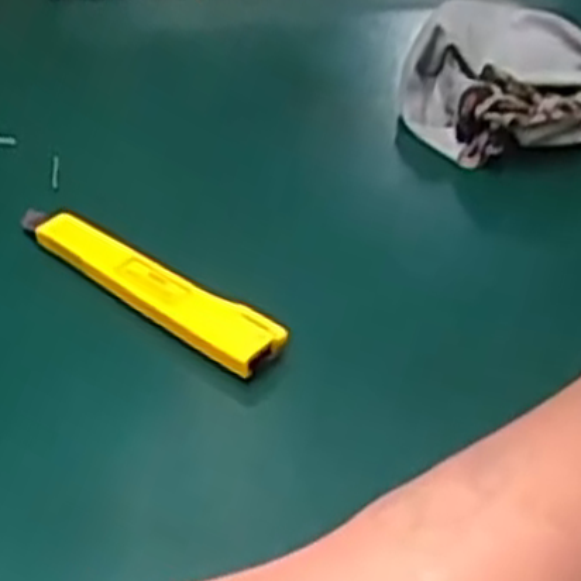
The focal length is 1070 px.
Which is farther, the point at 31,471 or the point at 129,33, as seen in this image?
the point at 129,33

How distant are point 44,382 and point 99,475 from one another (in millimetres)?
50

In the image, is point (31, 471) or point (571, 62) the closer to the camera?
point (31, 471)

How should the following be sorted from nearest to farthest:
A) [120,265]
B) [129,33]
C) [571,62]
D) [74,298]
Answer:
[120,265]
[74,298]
[571,62]
[129,33]

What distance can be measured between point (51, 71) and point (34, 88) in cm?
1.9

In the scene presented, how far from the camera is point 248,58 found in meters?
0.55

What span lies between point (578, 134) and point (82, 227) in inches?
8.01

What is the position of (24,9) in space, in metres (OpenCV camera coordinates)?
(-0.147, -0.155, 0.584)

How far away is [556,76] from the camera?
474 mm

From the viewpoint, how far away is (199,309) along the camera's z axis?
36.7 cm

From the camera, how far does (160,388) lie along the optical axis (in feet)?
1.23

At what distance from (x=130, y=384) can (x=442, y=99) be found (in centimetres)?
18.8

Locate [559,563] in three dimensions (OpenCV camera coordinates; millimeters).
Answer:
(54, 56, 221)

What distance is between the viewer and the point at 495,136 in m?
0.44

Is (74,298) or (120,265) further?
(74,298)

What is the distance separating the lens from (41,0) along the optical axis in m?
0.58

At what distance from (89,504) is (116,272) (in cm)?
9.1

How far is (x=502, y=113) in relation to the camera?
1.417 ft

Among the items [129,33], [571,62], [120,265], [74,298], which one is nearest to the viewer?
[120,265]

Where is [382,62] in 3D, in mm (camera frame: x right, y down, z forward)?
(44, -110, 522)

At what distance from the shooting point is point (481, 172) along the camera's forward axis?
1.451ft

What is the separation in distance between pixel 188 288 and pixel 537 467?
167mm

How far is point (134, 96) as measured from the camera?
23.27 inches
